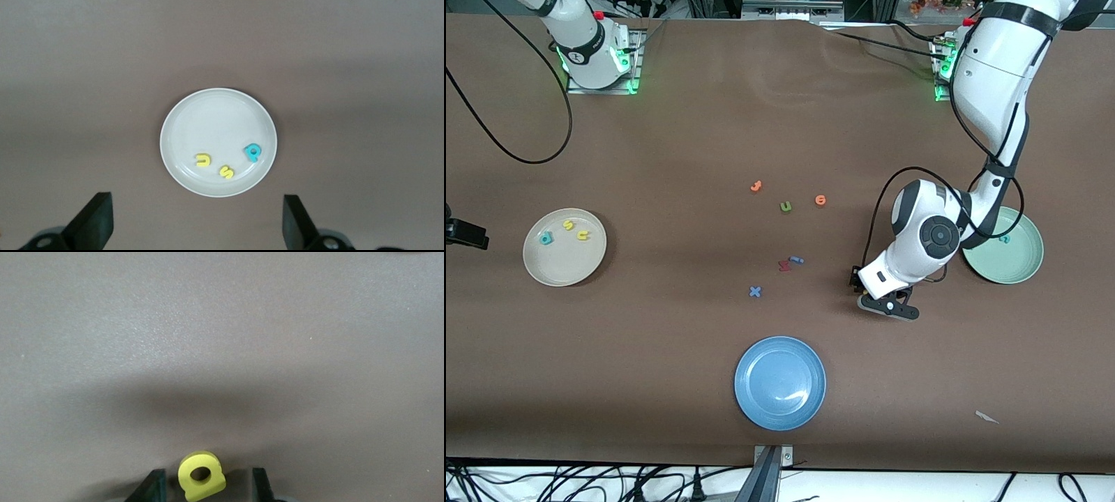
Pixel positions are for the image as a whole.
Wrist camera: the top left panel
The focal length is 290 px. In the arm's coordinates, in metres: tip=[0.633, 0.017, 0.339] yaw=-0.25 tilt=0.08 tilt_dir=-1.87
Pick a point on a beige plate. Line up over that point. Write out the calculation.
Beige plate: pixel (218, 116)
Where the gripper would land: (212, 92)
Gap right in the picture ≈ 0.011 m
Gap up in the picture ≈ -0.046 m
Picture right, in the arm's axes = (cos(yaw), sin(yaw)) = (cos(-0.25), sin(-0.25)) = (0.969, -0.247)
Picture up, in the arm's axes = (-sin(yaw), cos(yaw)) = (0.247, 0.969)
Move = gap right * picture right + gap up * picture up = 0.011 * (0.969, -0.247) + (-0.046) * (0.247, 0.969) = (-0.001, -0.047) m
Target = tip + move = (0.633, 0.017) + (-0.001, -0.047) = (0.632, -0.030) m
Length of the move = sqrt((-0.001)^2 + (-0.047)^2) = 0.047 m
Lined up already (within 0.02 m)? 0.047 >= 0.02, so no
